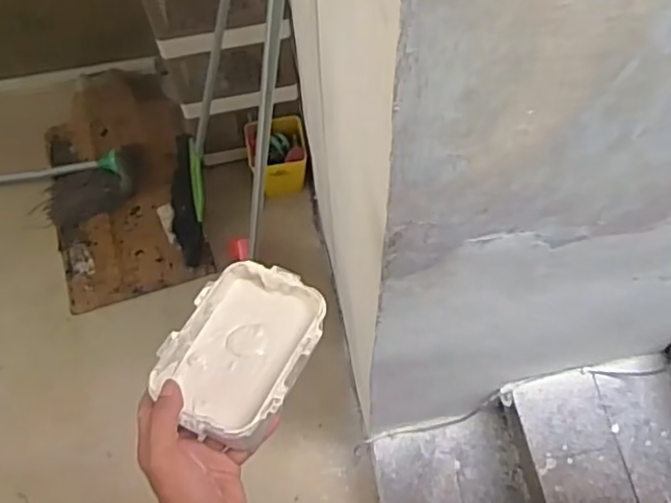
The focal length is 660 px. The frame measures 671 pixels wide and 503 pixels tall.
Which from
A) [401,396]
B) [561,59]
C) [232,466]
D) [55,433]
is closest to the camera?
[561,59]

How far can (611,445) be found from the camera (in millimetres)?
1165

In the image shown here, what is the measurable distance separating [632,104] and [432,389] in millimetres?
708

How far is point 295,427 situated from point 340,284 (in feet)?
1.424

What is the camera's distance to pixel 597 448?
3.816ft

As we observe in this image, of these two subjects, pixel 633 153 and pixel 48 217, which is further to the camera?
pixel 48 217

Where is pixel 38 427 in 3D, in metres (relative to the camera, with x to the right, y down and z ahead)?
(-0.706, 0.419, 1.563)

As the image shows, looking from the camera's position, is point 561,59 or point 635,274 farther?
point 635,274

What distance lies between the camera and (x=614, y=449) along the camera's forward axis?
1.162 m

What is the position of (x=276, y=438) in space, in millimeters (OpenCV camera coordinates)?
(-137, 434, 1529)

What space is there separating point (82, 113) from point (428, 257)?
61.06 inches

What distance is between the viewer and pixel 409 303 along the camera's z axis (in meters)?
0.773

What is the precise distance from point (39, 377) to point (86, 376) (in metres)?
0.125

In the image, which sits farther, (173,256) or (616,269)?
(173,256)

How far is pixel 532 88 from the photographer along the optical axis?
459 millimetres

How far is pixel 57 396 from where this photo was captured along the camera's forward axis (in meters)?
1.617

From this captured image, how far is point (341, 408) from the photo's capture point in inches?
60.62

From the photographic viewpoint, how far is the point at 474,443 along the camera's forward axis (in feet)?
4.380

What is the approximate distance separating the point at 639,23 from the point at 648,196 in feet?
0.916

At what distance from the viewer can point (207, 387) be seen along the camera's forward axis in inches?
20.44

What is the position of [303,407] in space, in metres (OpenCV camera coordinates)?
(-0.075, 0.370, 1.554)

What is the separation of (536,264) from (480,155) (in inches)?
10.52

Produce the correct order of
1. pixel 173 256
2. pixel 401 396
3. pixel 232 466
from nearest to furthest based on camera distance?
1. pixel 232 466
2. pixel 401 396
3. pixel 173 256
